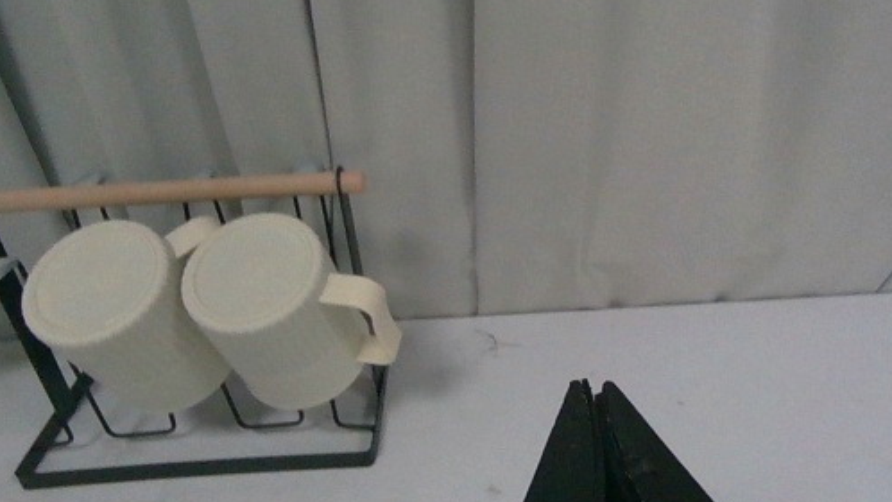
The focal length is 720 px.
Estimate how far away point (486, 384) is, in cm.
52.4
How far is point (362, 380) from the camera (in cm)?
52.1
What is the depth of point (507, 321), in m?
0.588
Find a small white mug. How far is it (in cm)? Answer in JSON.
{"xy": [101, 293], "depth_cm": 36.1}
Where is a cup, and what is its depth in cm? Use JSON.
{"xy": [296, 325], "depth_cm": 36.3}
